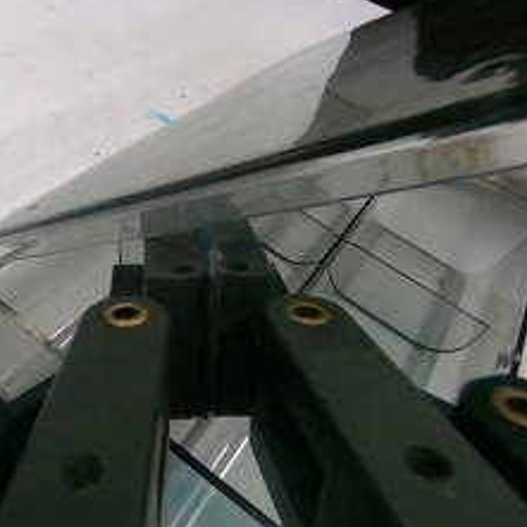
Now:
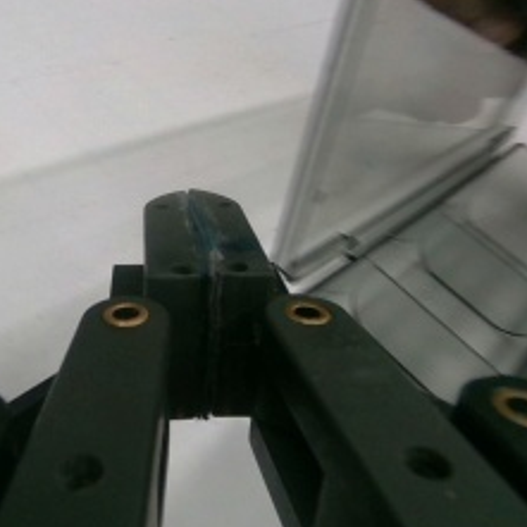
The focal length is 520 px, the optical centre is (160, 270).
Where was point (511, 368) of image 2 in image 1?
hidden
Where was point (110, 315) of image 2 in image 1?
on the gripper
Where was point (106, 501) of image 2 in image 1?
on the gripper
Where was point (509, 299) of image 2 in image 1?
[309, 227]
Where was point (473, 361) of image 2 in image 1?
hidden
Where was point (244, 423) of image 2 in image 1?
out of view
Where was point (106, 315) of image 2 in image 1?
on the gripper
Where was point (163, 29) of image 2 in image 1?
out of view
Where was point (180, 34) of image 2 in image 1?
out of view
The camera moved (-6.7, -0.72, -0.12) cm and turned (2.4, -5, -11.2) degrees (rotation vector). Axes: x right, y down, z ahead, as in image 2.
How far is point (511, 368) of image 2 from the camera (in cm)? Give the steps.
Match in image 1: hidden, so can't triangulate
Depth ~ 20.3 cm
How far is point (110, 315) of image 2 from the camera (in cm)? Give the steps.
Match in image 1: it moves with the camera, so can't triangulate
Depth ~ 7.8 cm
